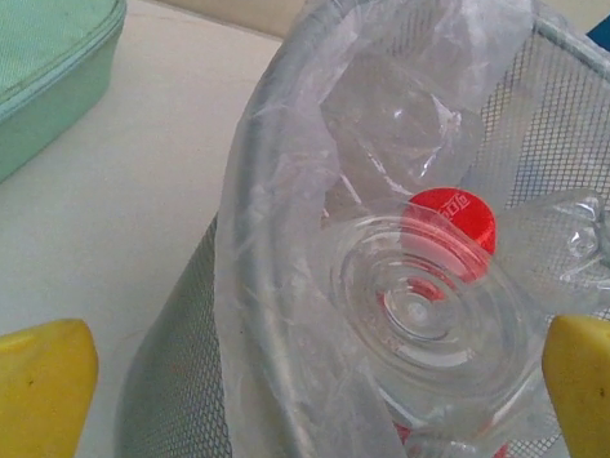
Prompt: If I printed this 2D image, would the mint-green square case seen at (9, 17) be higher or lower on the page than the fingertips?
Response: Higher

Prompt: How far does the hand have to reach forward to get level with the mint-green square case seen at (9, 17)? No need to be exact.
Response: Roughly 10 inches

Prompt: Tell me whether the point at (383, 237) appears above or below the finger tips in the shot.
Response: Above

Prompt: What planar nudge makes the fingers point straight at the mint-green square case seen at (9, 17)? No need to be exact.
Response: Left by 8 inches, up by 0 inches

